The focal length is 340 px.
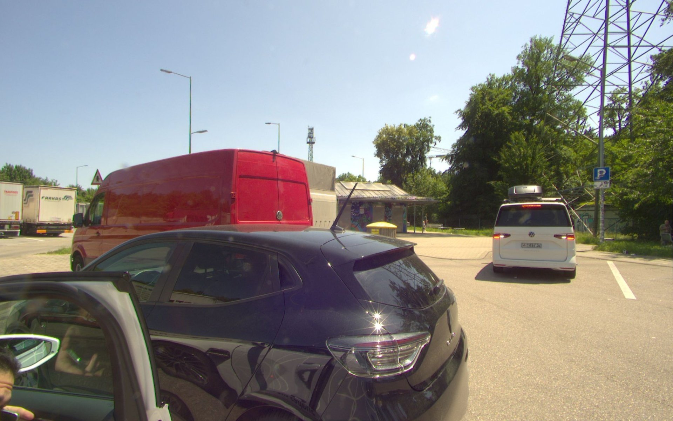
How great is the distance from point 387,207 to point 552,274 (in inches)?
826

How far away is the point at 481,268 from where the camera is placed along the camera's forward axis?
1046 centimetres

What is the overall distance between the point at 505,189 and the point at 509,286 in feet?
94.1

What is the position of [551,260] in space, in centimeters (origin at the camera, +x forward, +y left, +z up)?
(821, -511, -99)

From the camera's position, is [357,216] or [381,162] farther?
[381,162]

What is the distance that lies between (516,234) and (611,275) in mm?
3044

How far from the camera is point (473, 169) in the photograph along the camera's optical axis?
4989 centimetres

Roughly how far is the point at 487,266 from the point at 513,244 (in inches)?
95.3

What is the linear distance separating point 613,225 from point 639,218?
7.86 feet

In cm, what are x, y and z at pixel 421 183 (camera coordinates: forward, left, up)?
(4766, -1178, 442)

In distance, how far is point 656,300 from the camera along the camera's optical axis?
20.6ft

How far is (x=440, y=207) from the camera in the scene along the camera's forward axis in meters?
57.0

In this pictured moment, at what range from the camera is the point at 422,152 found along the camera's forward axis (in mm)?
66924

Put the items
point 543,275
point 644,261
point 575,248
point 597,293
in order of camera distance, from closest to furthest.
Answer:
point 597,293 → point 575,248 → point 543,275 → point 644,261

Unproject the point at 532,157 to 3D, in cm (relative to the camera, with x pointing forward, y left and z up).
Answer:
(3197, -1817, 530)

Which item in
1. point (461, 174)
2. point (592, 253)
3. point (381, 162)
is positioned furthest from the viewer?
point (381, 162)

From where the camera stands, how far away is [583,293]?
22.6 ft

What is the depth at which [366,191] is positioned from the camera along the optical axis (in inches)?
1197

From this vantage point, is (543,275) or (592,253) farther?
(592,253)

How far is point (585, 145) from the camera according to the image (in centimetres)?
5191

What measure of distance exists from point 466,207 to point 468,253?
134ft

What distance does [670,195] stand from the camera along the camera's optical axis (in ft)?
47.1

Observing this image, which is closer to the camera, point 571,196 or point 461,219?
point 571,196
